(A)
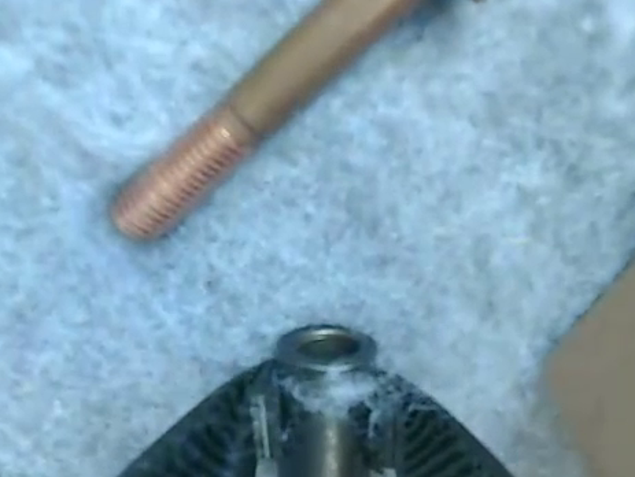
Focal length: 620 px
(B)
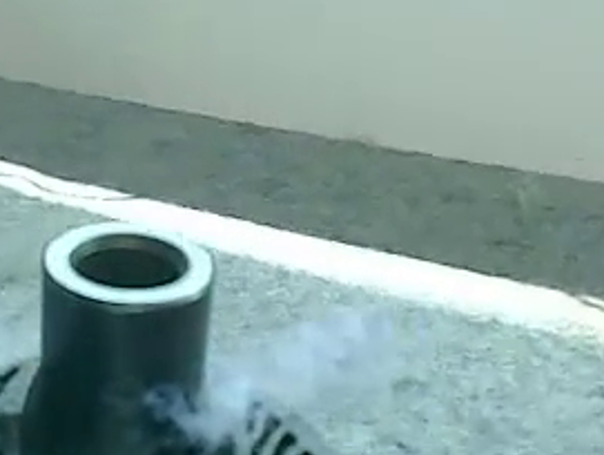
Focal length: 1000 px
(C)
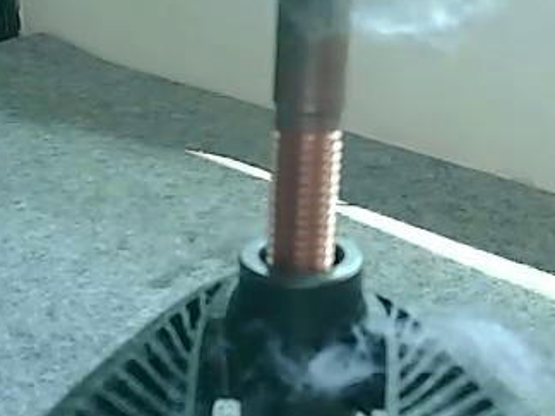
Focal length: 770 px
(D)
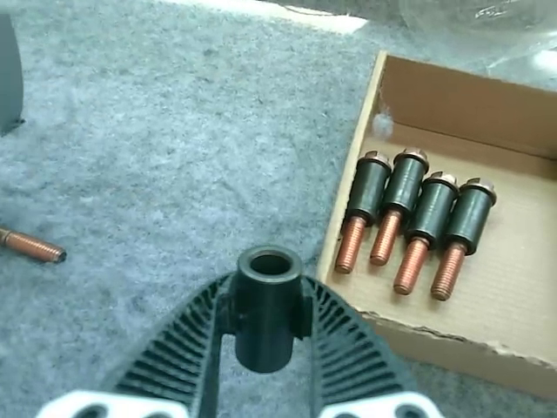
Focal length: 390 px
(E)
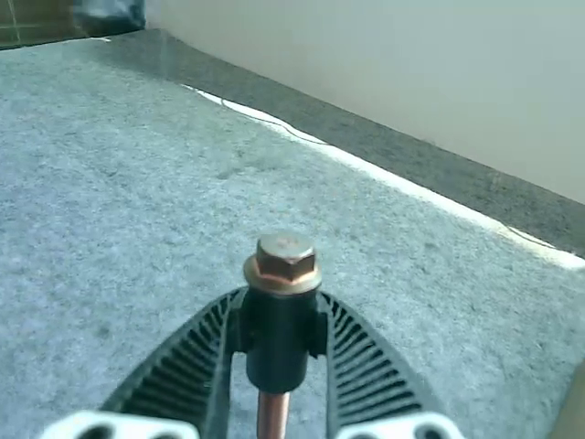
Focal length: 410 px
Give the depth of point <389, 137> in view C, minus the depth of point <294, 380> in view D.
386 mm
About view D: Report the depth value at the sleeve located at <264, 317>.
110 mm
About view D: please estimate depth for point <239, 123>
258 mm
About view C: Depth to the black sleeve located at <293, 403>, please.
109 mm
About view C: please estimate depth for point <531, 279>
403 mm
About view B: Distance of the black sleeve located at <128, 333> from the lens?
104 mm
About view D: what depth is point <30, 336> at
180 mm
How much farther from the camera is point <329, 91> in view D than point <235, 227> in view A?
170 mm
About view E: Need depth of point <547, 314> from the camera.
288 mm
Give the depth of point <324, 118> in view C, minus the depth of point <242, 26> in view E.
-485 mm
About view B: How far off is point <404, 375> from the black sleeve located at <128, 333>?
256 mm
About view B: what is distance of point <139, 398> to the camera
108 mm
